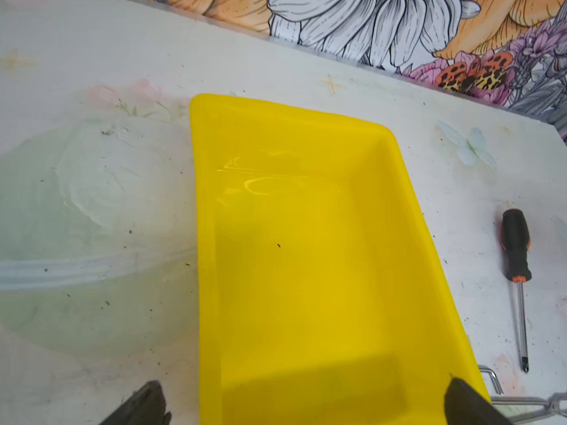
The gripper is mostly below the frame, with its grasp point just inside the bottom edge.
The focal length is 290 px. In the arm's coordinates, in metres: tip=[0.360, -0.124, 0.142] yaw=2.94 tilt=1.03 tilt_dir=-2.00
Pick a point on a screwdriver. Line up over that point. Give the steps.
Screwdriver: pixel (516, 241)
Where the gripper would land: (239, 406)
Error right in the image ≈ 0.332 m
Error up in the image ≈ 0.171 m
Image right, in the arm's axes = (cos(yaw), sin(yaw)) = (cos(2.94), sin(2.94)) = (-0.980, 0.200)
Image up, in the arm's axes = (-sin(yaw), cos(yaw)) = (-0.200, -0.980)
Move = error right × image right + error up × image up = 0.332 × (-0.980, 0.200) + 0.171 × (-0.200, -0.980) = (-0.360, -0.101) m
New position = tip + move = (0.360, -0.124) + (-0.360, -0.101) = (0.000, -0.225) m
Length of the move = √((-0.360)² + (-0.101)²) = 0.374 m
Lined up to begin with (within 0.02 m)? 0.374 ≥ 0.02, so no
